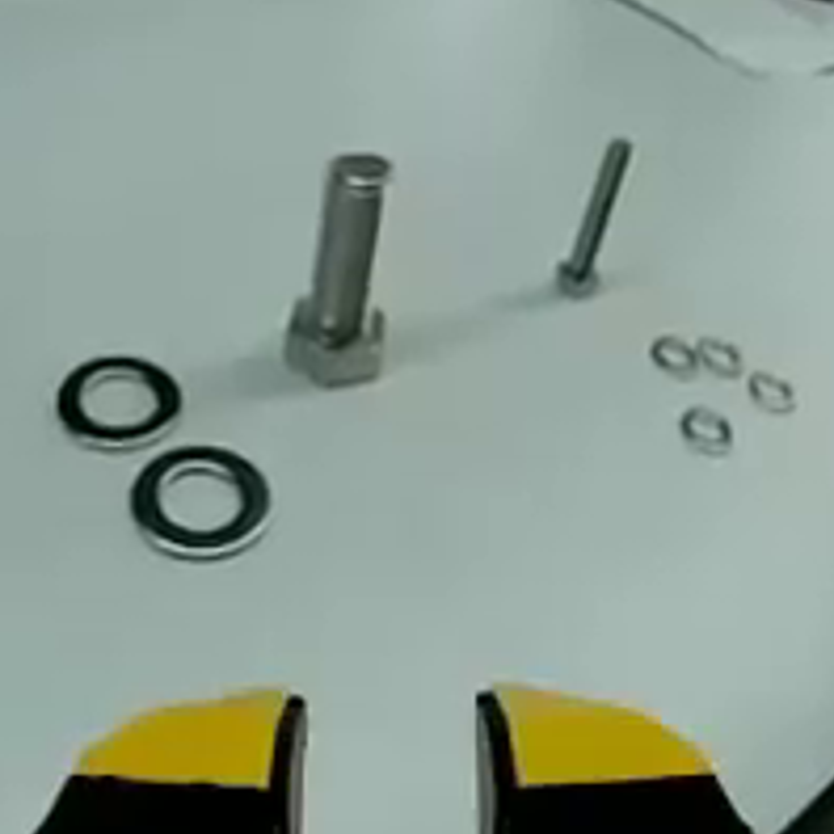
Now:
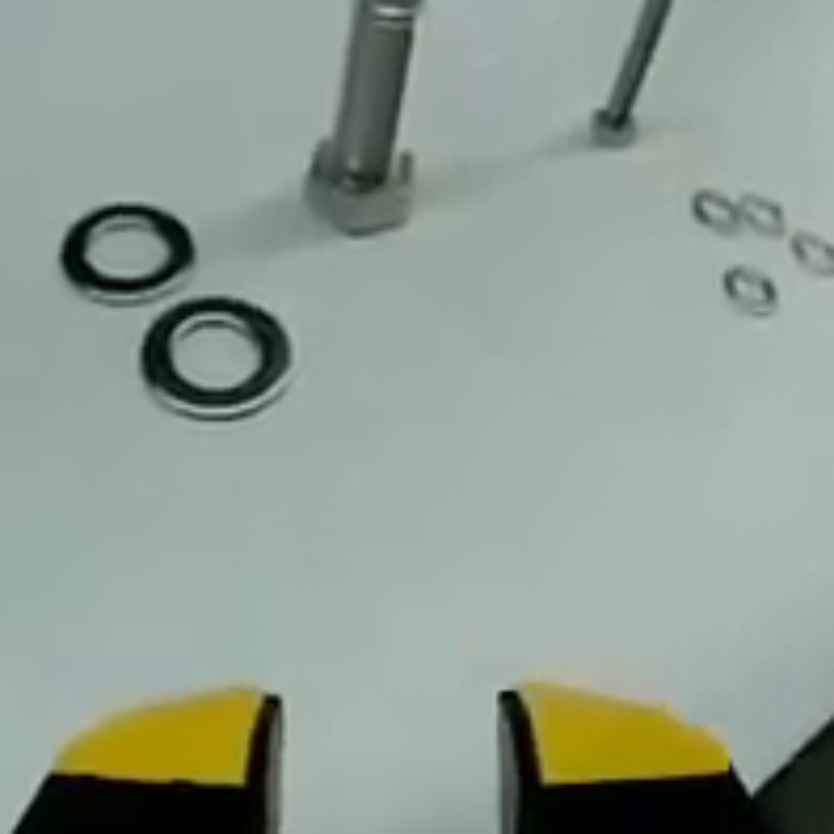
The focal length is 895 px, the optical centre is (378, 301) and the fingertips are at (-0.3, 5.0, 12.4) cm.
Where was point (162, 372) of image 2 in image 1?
[150, 514]
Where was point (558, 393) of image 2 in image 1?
[521, 532]
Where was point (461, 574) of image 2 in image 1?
[434, 693]
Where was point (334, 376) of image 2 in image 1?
[312, 520]
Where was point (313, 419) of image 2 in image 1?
[292, 558]
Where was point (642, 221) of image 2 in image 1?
[603, 368]
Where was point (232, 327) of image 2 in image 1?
[215, 474]
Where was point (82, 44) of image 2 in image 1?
[73, 197]
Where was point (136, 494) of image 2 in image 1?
[121, 627]
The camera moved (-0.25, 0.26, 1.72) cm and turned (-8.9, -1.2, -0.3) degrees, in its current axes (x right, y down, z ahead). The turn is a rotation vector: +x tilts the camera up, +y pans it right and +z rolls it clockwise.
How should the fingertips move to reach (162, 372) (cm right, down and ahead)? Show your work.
Same point in image 1: (150, 514)
Lens distortion: too large to triangulate
Estimated depth ~ 20.9 cm
Right of the camera ~ -5.2 cm
Down from the camera ~ 1.7 cm
Offset = (right, down, depth) - fingertips = (-5.2, 1.7, 20.9) - (-0.3, 5.0, 12.4) = (-4.9, -3.3, 8.5) cm
Would the fingertips close on that exact spot? no
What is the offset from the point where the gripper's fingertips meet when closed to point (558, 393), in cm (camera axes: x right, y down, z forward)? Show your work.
Same point in image 1: (521, 532)
Lens distortion: too large to triangulate
Estimated depth ~ 22.5 cm
Right of the camera = (x - centre x) * depth / focal length = (558 - 378) * 22.5 / 895 = 4.5 cm
Down from the camera = (y - centre y) * depth / focal length = (393 - 301) * 22.5 / 895 = 2.3 cm
Offset = (right, down, depth) - fingertips = (4.5, 2.3, 22.5) - (-0.3, 5.0, 12.4) = (4.8, -2.7, 10.1) cm
Would the fingertips close on that exact spot? no
